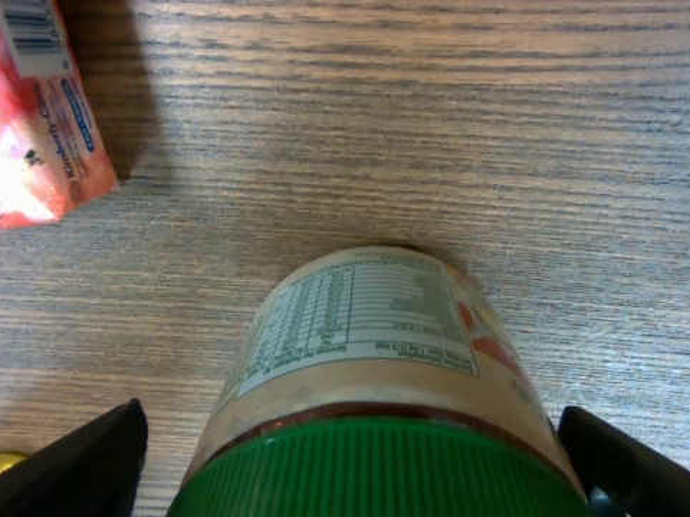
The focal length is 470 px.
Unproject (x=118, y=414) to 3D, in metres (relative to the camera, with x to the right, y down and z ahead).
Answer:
(-0.042, 0.029, 0.086)

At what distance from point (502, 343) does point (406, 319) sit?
0.073ft

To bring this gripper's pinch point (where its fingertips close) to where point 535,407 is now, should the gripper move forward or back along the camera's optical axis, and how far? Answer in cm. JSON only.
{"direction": "back", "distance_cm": 2.0}

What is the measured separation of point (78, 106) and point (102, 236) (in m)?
0.036

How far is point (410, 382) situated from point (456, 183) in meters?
0.059

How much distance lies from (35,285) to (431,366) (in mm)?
114

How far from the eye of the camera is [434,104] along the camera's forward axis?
0.336ft

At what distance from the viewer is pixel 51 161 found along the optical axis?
88mm

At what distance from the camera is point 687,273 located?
4.51 inches

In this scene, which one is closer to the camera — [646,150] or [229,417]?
[229,417]

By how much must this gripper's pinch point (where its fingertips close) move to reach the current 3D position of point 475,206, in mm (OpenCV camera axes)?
(30, -47, 16)

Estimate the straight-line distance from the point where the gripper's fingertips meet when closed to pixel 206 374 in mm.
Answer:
58

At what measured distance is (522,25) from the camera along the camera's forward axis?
0.095m

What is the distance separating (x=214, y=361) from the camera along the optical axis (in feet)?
0.438

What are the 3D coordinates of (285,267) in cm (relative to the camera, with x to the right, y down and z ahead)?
(-1.5, 0.2, 12.0)

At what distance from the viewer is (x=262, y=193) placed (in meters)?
0.113

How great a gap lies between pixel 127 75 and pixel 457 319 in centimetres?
8.9

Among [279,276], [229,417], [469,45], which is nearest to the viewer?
[229,417]

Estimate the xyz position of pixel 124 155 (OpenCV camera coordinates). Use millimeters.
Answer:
(-52, -24, 111)

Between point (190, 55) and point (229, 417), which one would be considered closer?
point (229, 417)

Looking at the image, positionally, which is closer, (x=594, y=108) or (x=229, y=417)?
(x=229, y=417)

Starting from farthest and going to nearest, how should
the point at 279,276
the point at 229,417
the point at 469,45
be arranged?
the point at 279,276, the point at 469,45, the point at 229,417

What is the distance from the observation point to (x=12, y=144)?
3.33 inches

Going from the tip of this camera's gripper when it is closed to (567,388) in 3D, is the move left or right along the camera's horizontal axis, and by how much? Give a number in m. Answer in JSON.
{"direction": "right", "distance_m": 0.062}

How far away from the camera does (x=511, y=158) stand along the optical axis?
10.6 centimetres

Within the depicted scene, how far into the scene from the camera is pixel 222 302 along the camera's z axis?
126mm

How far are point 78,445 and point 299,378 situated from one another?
3.8 centimetres
